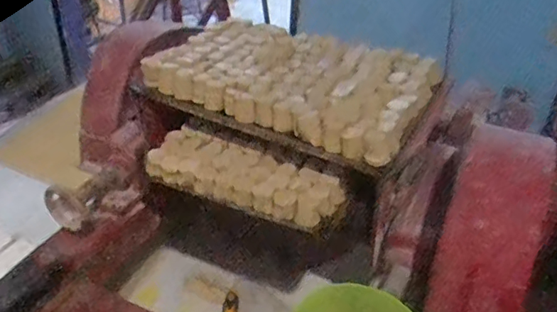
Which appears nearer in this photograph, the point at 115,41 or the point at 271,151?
the point at 271,151

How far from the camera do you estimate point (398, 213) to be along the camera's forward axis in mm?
821

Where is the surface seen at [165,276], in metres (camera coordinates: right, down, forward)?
(-0.268, 0.287, 1.257)

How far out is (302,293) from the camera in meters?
1.156

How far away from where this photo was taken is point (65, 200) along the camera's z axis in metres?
0.870

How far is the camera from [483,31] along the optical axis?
113.6 cm

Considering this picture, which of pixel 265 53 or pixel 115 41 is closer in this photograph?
pixel 265 53

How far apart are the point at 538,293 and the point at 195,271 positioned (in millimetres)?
734

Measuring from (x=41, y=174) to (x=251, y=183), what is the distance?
2053 mm

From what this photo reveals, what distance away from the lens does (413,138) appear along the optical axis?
2.706 feet

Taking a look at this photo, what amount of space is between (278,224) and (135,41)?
0.549 metres

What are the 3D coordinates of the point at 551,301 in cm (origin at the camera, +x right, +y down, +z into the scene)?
(49.6, 26.4, 95.9)

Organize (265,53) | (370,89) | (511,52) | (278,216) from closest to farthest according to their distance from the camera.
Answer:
1. (278,216)
2. (370,89)
3. (265,53)
4. (511,52)

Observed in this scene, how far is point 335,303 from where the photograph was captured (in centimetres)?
63.2

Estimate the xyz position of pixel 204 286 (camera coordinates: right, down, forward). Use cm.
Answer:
(-16.9, 30.0, 121.5)

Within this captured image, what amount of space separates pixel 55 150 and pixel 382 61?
203.6cm

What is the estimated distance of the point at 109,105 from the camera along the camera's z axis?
1.080m

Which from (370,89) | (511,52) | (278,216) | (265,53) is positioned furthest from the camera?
(511,52)

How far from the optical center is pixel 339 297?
0.628 metres

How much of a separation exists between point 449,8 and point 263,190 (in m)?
0.667

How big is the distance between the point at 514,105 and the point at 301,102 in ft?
2.234

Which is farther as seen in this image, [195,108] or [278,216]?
[195,108]

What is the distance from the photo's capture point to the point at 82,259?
85.4 cm
